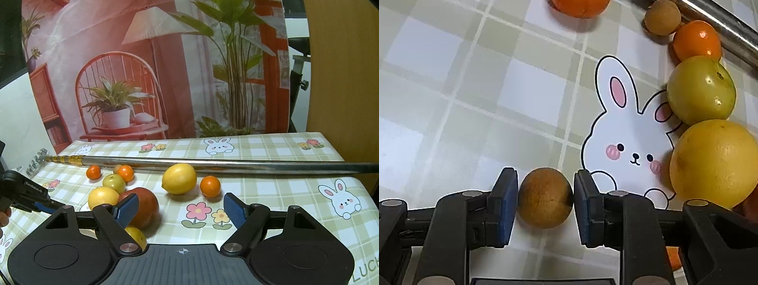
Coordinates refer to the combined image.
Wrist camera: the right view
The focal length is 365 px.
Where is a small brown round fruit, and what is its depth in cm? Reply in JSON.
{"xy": [544, 204], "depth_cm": 13.8}
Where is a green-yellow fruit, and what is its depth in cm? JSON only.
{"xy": [700, 90], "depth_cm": 20.9}
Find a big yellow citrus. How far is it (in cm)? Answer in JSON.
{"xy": [715, 163], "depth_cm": 17.6}
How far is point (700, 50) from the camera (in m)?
0.24
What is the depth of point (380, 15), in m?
0.19
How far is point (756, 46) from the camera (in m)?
0.28
